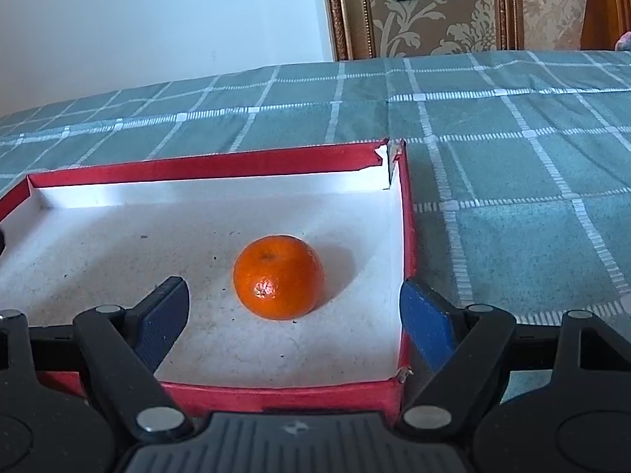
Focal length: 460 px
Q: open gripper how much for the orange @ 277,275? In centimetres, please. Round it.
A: 4 cm
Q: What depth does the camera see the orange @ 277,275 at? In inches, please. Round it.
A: 8 in
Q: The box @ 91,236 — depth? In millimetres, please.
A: 316 mm
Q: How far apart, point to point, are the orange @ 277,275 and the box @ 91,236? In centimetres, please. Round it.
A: 18 cm
